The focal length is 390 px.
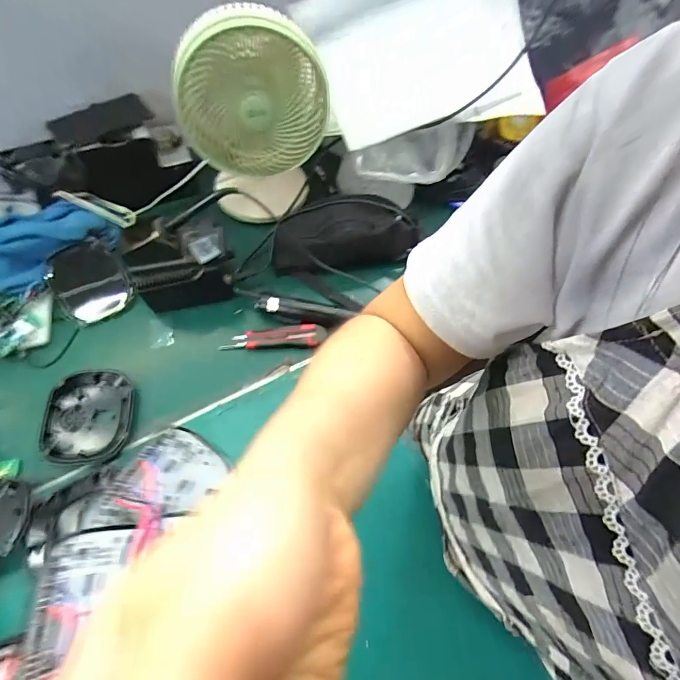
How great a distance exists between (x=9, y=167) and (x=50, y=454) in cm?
54.1

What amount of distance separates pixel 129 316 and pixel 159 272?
114 mm

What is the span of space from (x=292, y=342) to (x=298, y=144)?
33.5cm

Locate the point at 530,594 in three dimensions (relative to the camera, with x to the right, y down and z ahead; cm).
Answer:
(15.4, 20.5, 31.3)

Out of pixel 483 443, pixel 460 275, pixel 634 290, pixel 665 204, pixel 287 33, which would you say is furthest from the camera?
pixel 287 33

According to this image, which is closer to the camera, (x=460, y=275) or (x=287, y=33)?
(x=460, y=275)

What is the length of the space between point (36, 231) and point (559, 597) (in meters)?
0.858

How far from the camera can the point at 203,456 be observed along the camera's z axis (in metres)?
0.344

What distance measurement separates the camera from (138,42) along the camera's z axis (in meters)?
0.652

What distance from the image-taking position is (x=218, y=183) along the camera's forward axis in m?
0.831

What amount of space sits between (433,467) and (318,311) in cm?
32.6

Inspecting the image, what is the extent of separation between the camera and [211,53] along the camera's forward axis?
52.8cm

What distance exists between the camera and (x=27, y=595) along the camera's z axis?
518 millimetres

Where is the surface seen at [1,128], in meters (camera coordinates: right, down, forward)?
(-0.778, -0.486, 0.890)

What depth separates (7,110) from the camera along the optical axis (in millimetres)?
856

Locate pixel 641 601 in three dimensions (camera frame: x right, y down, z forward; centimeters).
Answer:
(15.7, 13.6, 20.2)

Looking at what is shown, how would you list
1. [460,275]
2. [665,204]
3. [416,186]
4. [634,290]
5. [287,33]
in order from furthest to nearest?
[416,186] → [287,33] → [460,275] → [634,290] → [665,204]

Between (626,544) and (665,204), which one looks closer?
(665,204)

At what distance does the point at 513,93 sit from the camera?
2.289 feet

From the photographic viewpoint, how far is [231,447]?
0.592 meters

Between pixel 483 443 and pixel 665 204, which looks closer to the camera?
pixel 665 204

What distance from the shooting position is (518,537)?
0.298 metres

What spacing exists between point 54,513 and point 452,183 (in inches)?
35.04
